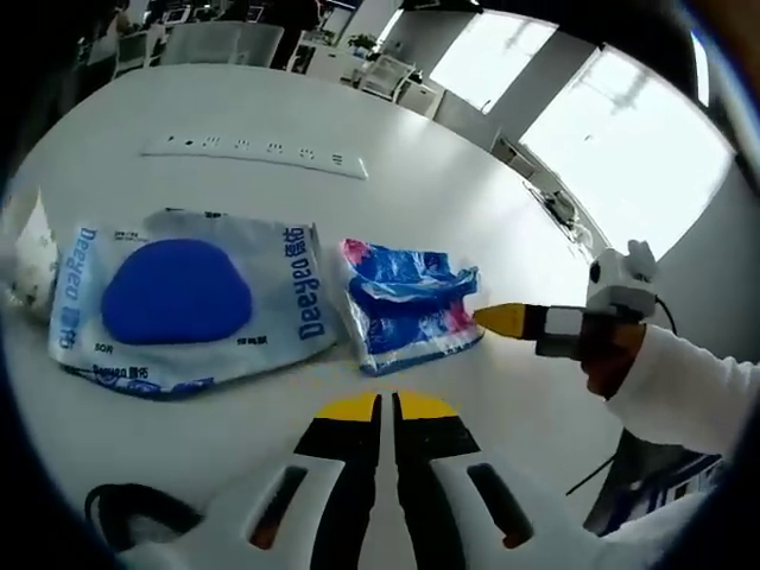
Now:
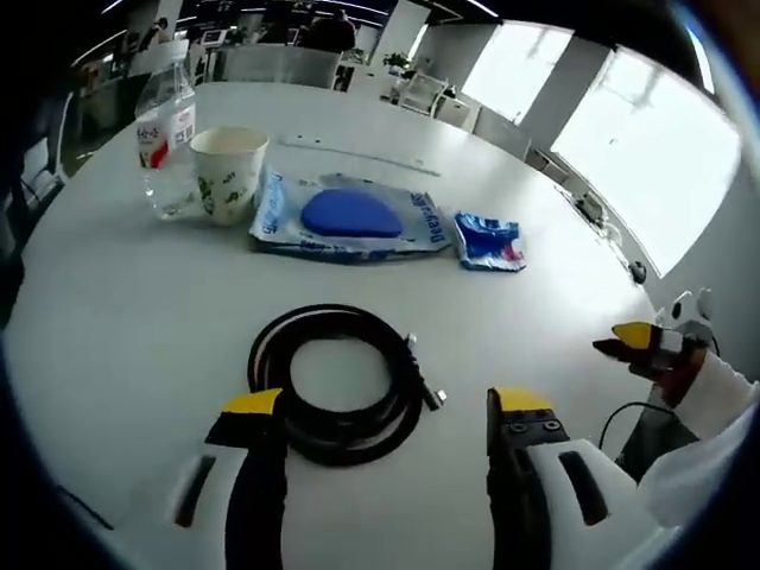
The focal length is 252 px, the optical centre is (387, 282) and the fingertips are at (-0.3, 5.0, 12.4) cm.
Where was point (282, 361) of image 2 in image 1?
out of view
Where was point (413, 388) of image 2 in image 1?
out of view
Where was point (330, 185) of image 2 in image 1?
[159, 233]
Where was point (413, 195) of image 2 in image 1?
[290, 231]
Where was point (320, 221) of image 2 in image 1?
[118, 320]
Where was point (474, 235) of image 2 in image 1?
[389, 306]
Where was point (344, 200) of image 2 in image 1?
[169, 262]
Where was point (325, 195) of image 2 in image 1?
[143, 256]
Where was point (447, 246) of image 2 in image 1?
[329, 347]
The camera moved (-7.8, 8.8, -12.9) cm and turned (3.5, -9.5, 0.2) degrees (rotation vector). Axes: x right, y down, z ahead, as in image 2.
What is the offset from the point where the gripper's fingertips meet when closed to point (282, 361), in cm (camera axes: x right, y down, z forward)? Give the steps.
Match in image 1: out of view, so can't triangulate
Depth ~ 14.7 cm
Right of the camera ~ -6.8 cm
Down from the camera ~ 5.2 cm
Offset = (right, down, depth) - fingertips = (-6.8, 5.2, 14.7) - (-0.3, 5.0, 12.4) = (-6.5, 0.2, 2.3) cm
Would closing now pinch that exact spot? no
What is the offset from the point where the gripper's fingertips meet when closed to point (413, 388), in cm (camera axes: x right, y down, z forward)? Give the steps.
Match in image 1: out of view, so can't triangulate
Depth ~ 15.9 cm
Right of the camera ~ 1.7 cm
Down from the camera ~ 7.2 cm
Offset = (right, down, depth) - fingertips = (1.7, 7.2, 15.9) - (-0.3, 5.0, 12.4) = (2.0, 2.2, 3.5) cm
Would closing now pinch that exact spot? no
